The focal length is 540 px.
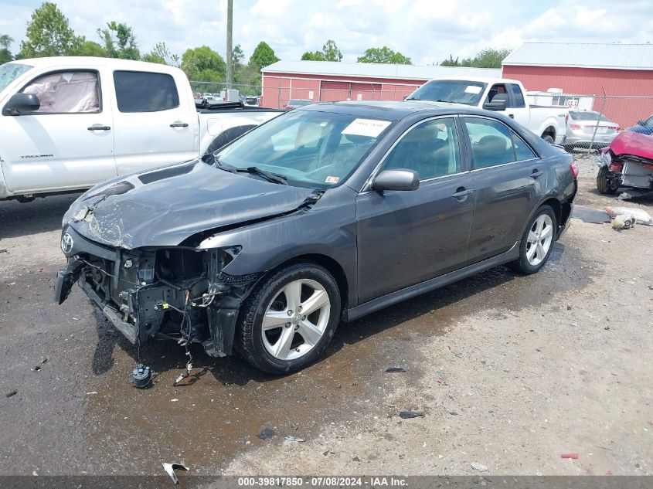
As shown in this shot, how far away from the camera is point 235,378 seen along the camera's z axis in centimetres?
364

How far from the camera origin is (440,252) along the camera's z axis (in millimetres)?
4496

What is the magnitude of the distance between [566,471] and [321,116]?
125 inches

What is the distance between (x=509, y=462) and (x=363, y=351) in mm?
1390

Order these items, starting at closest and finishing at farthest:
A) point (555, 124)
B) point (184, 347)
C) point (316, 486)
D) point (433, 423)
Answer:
point (316, 486)
point (433, 423)
point (184, 347)
point (555, 124)

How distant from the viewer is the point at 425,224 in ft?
14.0

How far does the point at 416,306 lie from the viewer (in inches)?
195

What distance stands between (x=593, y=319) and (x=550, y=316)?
1.23 ft

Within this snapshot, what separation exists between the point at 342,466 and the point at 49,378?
204 cm

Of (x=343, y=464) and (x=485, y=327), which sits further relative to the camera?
(x=485, y=327)

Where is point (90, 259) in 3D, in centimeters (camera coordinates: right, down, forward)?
(-160, 10, 367)

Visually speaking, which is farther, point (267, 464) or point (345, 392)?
point (345, 392)

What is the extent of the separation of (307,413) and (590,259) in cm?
483

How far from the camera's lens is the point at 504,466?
2.95m

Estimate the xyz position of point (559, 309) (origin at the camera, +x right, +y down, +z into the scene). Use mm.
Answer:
(2175, 607, 5090)

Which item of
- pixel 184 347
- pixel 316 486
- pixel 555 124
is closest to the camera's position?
pixel 316 486

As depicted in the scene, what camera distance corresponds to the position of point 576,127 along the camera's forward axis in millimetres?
17484

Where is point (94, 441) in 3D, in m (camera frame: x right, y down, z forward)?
(-1.27, 1.08, 2.99)

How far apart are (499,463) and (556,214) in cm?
367

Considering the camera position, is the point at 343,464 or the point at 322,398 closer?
the point at 343,464

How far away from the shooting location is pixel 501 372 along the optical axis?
154 inches

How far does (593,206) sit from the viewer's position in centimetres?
970

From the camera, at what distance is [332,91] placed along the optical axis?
37.5 m
